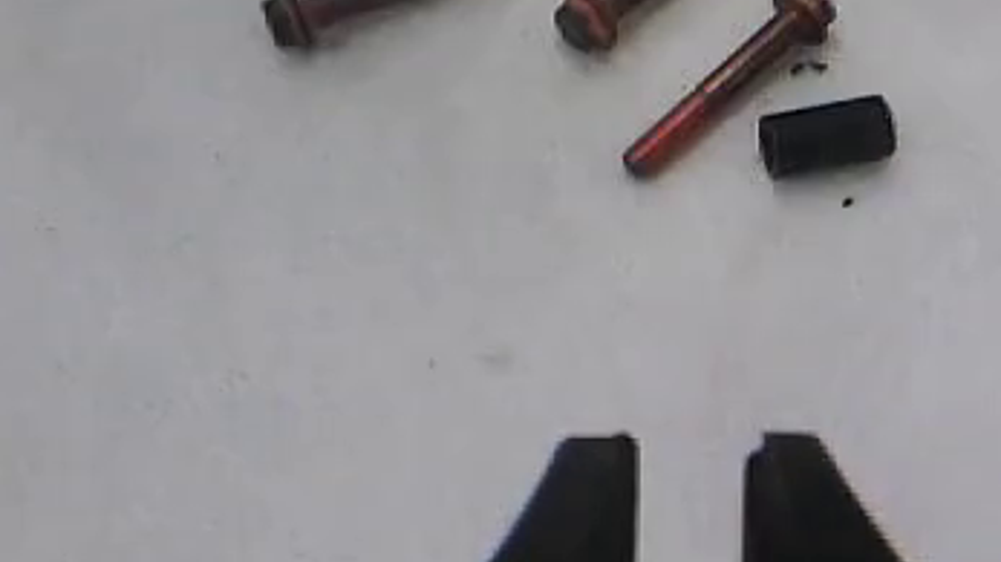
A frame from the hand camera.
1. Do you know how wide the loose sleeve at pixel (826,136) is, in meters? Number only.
0.019
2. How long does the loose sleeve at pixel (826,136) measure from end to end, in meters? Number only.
0.038
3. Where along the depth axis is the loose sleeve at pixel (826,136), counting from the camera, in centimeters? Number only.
38.0
